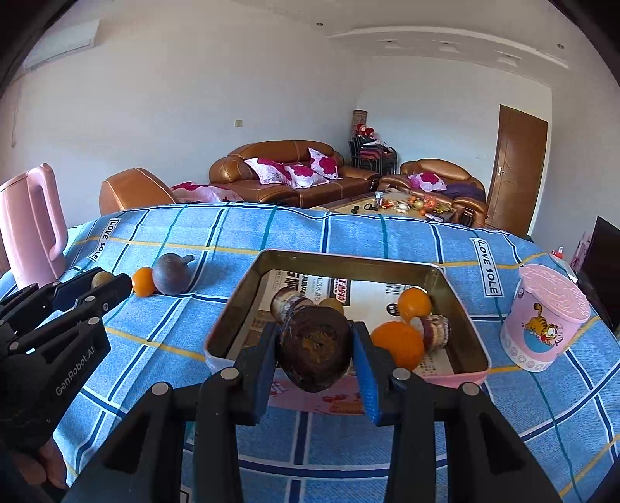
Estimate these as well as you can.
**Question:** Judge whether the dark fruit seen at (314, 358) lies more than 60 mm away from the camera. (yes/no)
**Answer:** Yes.

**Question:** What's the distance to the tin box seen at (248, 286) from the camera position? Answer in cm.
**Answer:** Measured from the camera, the tin box seen at (248, 286) is 21.8 cm away.

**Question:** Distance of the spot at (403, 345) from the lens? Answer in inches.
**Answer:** Along the camera's viewing axis, the spot at (403, 345) is 6.3 in out.

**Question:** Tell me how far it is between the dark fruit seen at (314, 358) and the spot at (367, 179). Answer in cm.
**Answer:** The distance from the dark fruit seen at (314, 358) to the spot at (367, 179) is 321.3 cm.

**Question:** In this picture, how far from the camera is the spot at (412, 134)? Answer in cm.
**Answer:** Relative to the camera, the spot at (412, 134) sits at a depth of 330.7 cm.

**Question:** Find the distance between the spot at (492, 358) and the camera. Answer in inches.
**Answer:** From where the picture was taken, the spot at (492, 358) is about 7.0 in away.

